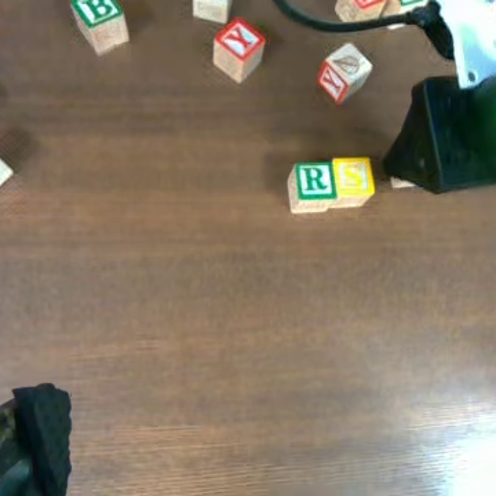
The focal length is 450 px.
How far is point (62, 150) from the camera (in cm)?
33.9
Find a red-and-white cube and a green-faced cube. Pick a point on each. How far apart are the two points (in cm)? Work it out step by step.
Red-and-white cube: at (240, 43), depth ≈ 35.4 cm
Green-faced cube: at (310, 181), depth ≈ 33.7 cm
Difference in the image plane ≈ 12.5 cm
Depth difference = 35.4 − 33.7 = 1.7 cm
Distance = √(difference in the image plane² + depth difference²) = √(12.5² + 1.7²) = 12.6 cm
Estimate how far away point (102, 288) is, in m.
0.322
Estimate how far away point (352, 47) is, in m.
0.373
